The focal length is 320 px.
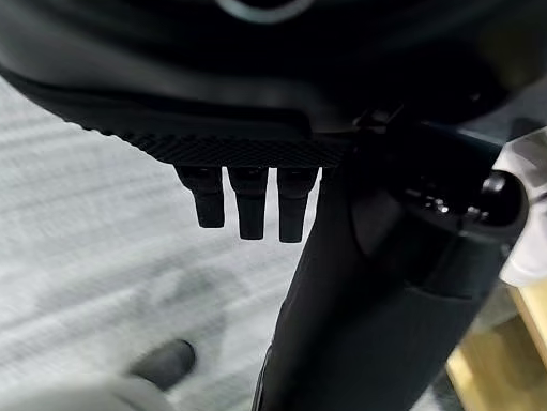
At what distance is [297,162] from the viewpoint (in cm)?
7.5

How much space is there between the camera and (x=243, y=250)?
56.6 centimetres

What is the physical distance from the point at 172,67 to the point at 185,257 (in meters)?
0.516

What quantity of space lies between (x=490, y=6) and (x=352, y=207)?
0.030 meters

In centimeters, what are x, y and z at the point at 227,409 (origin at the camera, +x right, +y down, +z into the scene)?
(-7.2, 31.9, 48.7)

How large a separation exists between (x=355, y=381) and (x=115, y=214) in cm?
53.7

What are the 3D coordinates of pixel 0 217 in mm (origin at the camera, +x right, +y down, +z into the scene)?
(-398, 19, 485)

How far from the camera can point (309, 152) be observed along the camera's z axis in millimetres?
68

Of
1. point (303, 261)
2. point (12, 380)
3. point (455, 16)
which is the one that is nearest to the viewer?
point (455, 16)

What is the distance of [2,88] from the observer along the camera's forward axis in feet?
1.736

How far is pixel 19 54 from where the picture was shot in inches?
1.99

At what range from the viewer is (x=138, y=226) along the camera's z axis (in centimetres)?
53.1

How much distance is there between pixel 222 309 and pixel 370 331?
1.665 ft

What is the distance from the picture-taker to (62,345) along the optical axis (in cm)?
46.1

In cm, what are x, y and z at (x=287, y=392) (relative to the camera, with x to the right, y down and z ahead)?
(0.3, 4.4, 7.3)

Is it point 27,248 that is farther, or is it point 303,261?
point 27,248

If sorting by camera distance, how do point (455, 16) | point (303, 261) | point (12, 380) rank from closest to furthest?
1. point (455, 16)
2. point (303, 261)
3. point (12, 380)

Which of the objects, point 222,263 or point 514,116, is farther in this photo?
point 222,263

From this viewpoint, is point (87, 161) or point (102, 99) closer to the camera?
point (102, 99)

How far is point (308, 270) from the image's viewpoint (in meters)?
0.062

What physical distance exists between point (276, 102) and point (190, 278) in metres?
0.515

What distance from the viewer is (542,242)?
334 mm

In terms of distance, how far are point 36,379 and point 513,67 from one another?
59.2 centimetres
